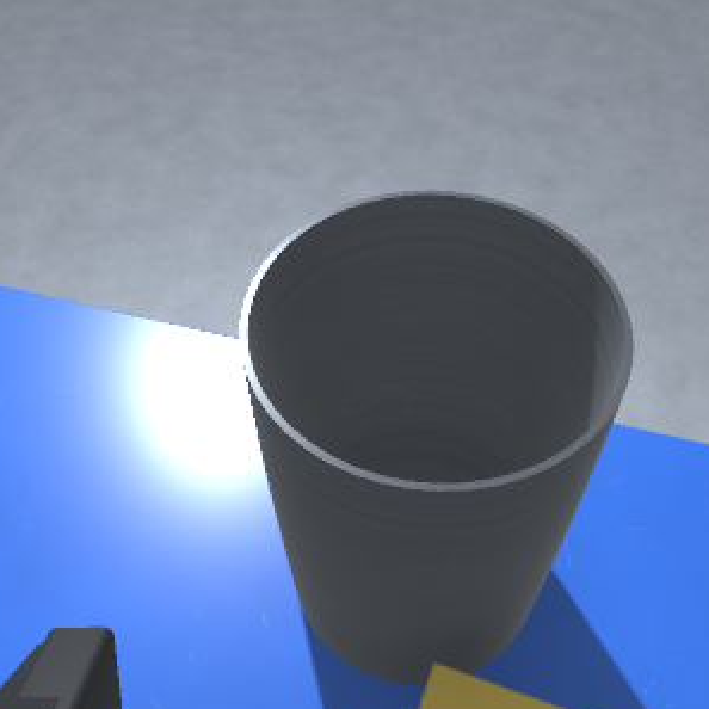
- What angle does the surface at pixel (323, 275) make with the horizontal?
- 89°
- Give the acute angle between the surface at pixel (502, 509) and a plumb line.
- 0°
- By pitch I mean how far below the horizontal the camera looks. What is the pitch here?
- 51°
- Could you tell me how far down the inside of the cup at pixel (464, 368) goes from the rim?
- 0.12m
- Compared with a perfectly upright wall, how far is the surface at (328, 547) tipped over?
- 1°
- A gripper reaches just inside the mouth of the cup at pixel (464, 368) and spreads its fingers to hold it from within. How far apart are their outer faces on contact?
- 0.08m
